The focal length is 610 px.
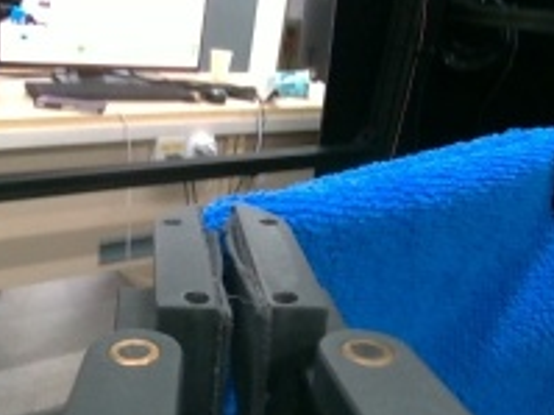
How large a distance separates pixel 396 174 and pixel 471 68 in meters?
1.389

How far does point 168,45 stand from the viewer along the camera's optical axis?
174.5 cm

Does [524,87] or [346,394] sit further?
[524,87]

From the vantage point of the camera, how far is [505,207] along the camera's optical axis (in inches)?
7.00

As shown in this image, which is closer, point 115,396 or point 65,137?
point 115,396

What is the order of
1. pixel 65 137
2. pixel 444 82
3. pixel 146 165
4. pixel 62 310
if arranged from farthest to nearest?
pixel 62 310 > pixel 444 82 > pixel 65 137 > pixel 146 165

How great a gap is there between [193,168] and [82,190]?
0.767ft

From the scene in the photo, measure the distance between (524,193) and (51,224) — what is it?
52.36 inches

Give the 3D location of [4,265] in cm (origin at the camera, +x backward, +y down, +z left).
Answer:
(-132.0, 13.7, 63.6)

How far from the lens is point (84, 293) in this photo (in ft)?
6.578

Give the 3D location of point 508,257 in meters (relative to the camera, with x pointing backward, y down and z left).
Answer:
(-0.183, 0.014, -0.062)

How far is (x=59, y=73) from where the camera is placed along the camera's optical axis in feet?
5.325

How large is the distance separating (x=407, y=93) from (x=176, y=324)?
1410mm

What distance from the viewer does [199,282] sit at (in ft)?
0.280

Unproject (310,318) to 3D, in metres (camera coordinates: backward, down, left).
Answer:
(-0.080, 0.014, -0.004)

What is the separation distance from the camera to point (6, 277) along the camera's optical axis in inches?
52.46

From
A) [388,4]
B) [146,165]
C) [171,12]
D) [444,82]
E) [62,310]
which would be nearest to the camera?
[146,165]

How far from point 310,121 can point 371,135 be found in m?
0.294

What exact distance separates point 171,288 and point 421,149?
1.514 metres

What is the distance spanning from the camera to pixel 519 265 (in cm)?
18.5

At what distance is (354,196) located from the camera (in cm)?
15.5

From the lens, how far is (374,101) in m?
1.470

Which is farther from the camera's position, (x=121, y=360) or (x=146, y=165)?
(x=146, y=165)
